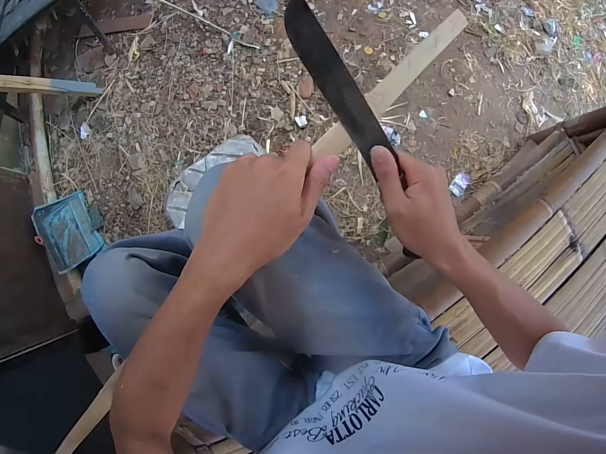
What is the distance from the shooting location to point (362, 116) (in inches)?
10.45

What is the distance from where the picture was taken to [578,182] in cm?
54.4

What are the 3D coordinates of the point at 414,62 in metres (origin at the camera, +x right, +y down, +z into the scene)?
(0.105, -0.158, 0.275)

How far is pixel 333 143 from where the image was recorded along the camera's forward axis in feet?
0.909

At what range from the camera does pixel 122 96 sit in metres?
1.214

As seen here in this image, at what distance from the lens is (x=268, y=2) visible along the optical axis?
1218 millimetres

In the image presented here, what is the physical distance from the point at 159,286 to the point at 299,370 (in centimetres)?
21.1

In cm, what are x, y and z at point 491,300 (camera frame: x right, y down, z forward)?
(18.7, 8.0, 28.7)

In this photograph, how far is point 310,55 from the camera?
237mm

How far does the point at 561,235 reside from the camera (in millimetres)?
540

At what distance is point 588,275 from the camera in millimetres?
532

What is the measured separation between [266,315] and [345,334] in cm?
8.2

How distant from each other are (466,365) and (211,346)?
0.341 metres

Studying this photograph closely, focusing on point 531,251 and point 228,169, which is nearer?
point 228,169

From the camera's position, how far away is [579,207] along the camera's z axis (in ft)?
1.757

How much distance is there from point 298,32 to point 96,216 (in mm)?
1324

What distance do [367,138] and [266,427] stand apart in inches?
13.42

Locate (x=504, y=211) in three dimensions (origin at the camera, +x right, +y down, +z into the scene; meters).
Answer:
(0.641, -0.039, 0.910)

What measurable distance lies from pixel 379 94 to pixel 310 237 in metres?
0.149
